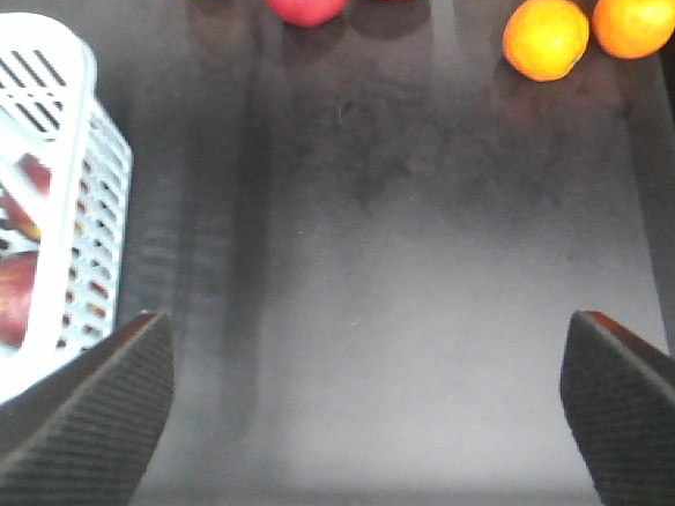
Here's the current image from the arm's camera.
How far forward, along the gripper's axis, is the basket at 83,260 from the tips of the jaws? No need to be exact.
That'd be 27 cm.
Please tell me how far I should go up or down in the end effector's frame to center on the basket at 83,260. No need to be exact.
You'd move 11 cm down.
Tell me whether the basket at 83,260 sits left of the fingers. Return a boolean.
True
